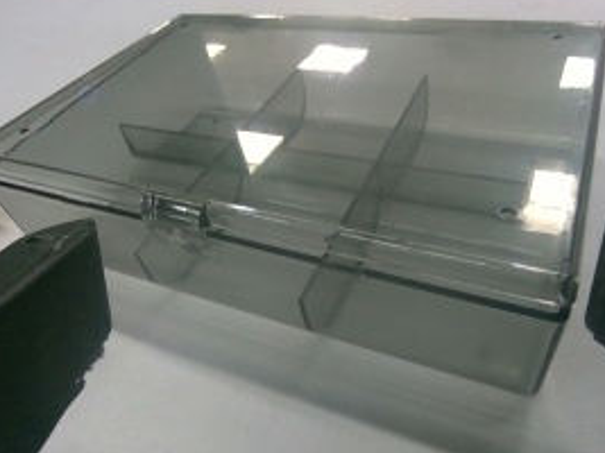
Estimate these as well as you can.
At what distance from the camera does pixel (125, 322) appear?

168 mm

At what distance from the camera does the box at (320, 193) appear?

195 mm

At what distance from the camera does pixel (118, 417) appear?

141 mm

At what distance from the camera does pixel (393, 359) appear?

140 mm

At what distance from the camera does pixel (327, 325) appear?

138 mm

